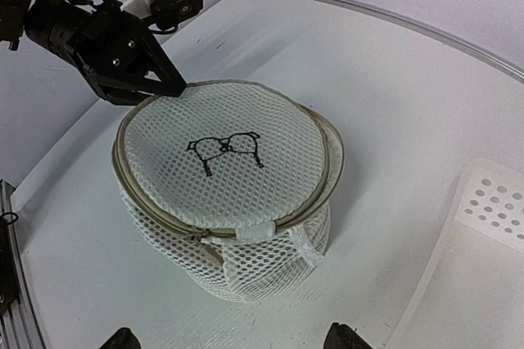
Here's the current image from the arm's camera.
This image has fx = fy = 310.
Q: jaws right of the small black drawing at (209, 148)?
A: Yes
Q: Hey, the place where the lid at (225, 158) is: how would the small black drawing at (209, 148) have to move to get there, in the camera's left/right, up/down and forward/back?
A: Right by 12 millimetres; down by 8 millimetres; back by 6 millimetres
